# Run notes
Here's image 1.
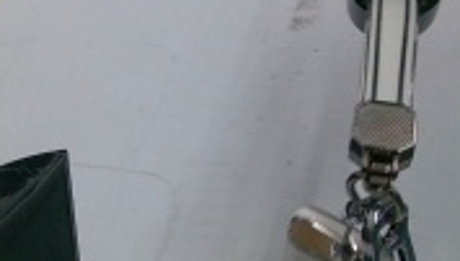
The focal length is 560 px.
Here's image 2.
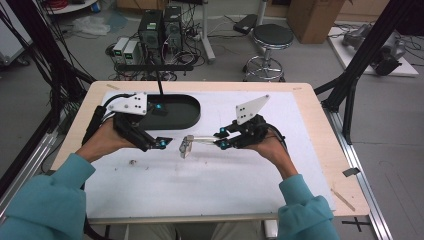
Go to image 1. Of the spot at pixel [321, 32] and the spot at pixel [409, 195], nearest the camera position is the spot at pixel [409, 195].
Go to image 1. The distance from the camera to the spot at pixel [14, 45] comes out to 486 mm.
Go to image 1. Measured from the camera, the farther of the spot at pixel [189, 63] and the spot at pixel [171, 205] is the spot at pixel [189, 63].
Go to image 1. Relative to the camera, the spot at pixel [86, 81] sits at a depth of 442 mm.
